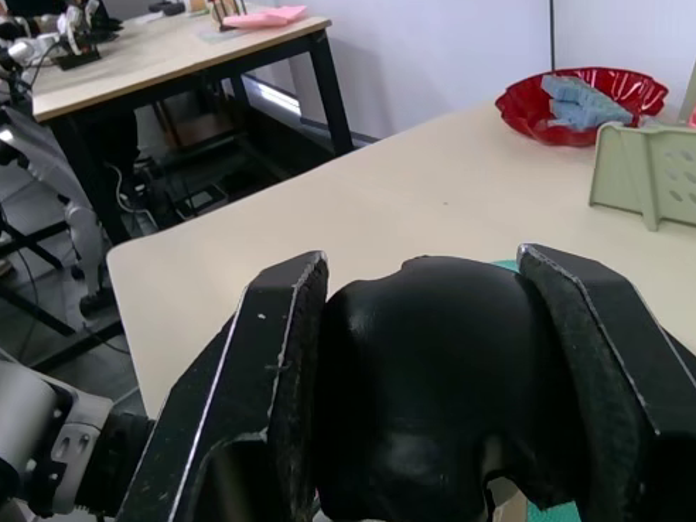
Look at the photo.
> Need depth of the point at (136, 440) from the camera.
About 35.4 cm
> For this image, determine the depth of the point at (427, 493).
About 6.5 cm
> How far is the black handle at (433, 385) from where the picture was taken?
About 7.1 cm
